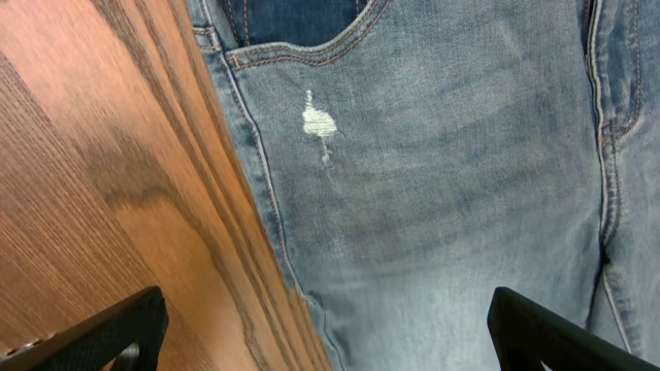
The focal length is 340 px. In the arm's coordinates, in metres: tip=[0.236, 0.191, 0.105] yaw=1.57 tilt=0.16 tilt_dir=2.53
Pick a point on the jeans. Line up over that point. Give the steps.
Jeans: pixel (443, 122)
Going straight down, the gripper lands at: (312, 178)
Offset right in the image ≈ 0.082 m
Offset up in the image ≈ 0.035 m
Image right, in the arm's axes = (cos(yaw), sin(yaw)) = (cos(1.57), sin(1.57)) = (0.001, 1.000)
Image up, in the arm's axes = (-sin(yaw), cos(yaw)) = (-1.000, 0.001)
Move = offset right · image right + offset up · image up = 0.082 · (0.001, 1.000) + 0.035 · (-1.000, 0.001) = (-0.035, 0.082) m
New position = tip + move = (0.236, 0.191) + (-0.035, 0.082) = (0.201, 0.273) m
Distance to move = √((-0.035)² + 0.082²) = 0.089 m
Lined up already (within 0.02 m)? 0.089 ≥ 0.02, so no
